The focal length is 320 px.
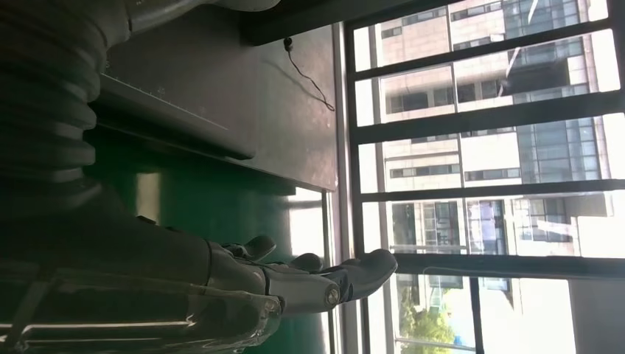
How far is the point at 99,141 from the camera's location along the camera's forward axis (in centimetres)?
28.0
